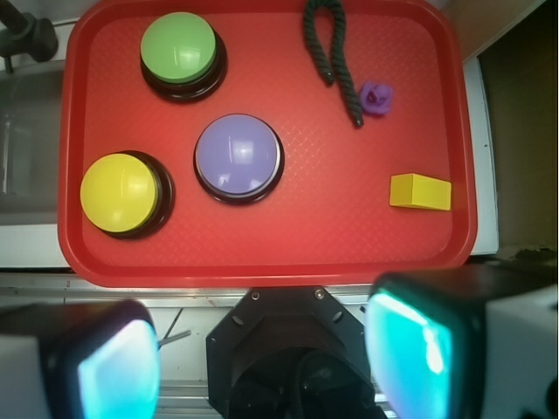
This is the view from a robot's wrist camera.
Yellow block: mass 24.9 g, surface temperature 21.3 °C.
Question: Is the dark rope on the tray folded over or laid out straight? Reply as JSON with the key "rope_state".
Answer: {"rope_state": "folded over"}

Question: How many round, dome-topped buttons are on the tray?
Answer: There are three round buttons on the tray.

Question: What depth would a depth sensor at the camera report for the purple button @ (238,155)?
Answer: 10.2 inches

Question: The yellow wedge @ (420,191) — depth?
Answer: 10.7 inches

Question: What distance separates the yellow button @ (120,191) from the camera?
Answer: 9.8 inches

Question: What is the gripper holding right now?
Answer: Nothing

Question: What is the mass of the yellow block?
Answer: 24.9 g

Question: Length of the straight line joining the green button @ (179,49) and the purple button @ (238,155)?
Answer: 4.5 inches

